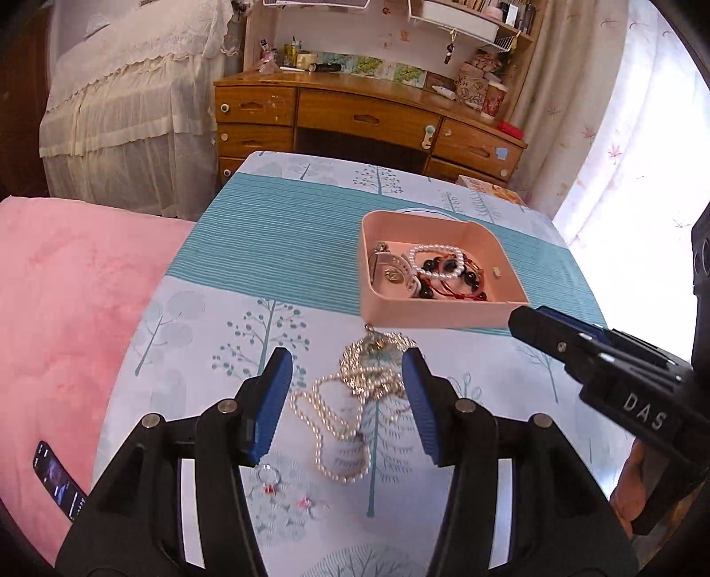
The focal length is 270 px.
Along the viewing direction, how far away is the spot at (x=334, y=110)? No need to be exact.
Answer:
820 mm
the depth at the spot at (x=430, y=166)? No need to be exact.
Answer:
939 mm
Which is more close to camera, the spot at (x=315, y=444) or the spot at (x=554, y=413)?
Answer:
the spot at (x=315, y=444)
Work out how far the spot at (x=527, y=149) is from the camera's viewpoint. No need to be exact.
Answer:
839 mm
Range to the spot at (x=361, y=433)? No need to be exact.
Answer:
189 mm
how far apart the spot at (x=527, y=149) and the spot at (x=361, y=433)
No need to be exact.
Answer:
1165 mm
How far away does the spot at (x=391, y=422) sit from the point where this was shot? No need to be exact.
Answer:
198 mm
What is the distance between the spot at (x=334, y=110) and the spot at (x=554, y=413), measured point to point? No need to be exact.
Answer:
996 mm
